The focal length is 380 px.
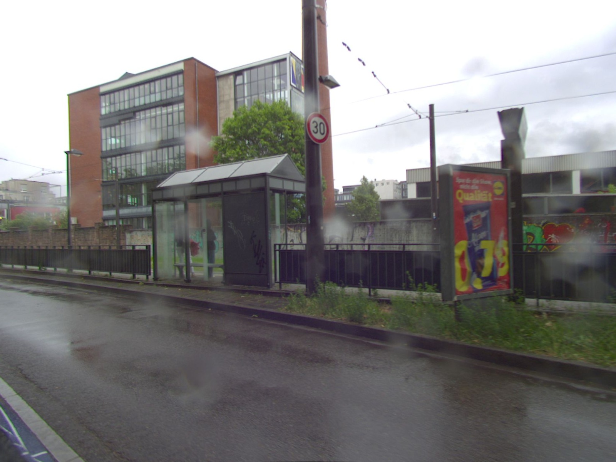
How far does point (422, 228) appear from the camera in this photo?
16.1 m

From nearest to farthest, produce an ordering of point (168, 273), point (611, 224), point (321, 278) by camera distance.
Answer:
point (321, 278)
point (168, 273)
point (611, 224)

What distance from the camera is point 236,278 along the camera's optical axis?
9.26m

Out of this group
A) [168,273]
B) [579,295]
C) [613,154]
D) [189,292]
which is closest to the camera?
[579,295]

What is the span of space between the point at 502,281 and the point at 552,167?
1738 centimetres

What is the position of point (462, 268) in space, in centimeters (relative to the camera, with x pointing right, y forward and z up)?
(216, 532, -51)

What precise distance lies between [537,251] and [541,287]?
540 mm

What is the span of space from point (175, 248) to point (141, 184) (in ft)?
104

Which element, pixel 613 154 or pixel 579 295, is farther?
pixel 613 154

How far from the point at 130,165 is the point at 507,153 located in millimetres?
40798

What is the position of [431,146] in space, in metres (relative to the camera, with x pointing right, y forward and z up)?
(5.02, 15.59, 3.37)

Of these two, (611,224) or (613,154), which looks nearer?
(611,224)

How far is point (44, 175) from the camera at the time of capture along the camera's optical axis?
2434cm

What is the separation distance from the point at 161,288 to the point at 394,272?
6.54 meters

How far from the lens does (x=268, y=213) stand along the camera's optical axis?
8644mm

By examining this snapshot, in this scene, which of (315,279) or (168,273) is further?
(168,273)

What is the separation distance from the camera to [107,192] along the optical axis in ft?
137

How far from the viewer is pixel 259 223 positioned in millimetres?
8898

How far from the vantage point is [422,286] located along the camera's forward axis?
19.2 ft

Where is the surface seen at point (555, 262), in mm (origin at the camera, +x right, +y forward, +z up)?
(3846, 5913, -482)

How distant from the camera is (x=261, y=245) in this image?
8.77 metres

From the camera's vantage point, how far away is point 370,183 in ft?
177

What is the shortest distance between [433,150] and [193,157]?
1039 inches
